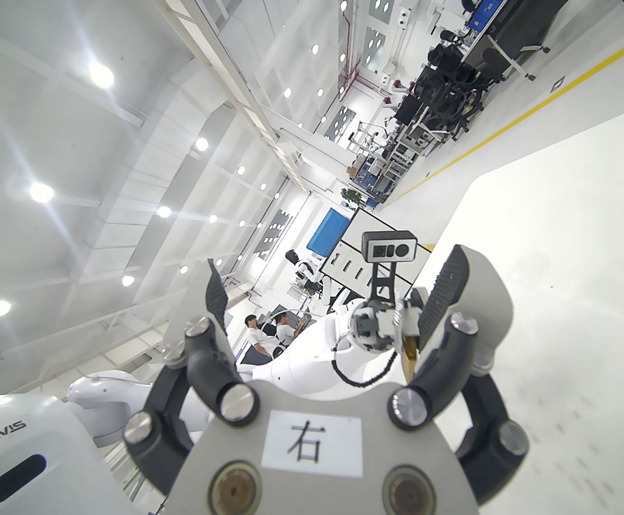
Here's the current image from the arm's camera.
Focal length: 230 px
What is the distance between the camera and pixel (351, 109)? In m, please. Format: JSON -> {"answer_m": 5.71}
Where along the depth axis is pixel (496, 21), counting from the camera? In m, please. Format: JSON -> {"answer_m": 1.96}
What's the distance from my viewpoint to pixel (529, 9)? In m, please. Format: JSON -> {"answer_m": 1.72}
what is distance of pixel (476, 187) to the camera
In m, please. Format: JSON -> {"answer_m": 0.56}
Looking at this photo, what's the depth of pixel (435, 191)? In m, please. Format: JSON -> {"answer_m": 3.30}
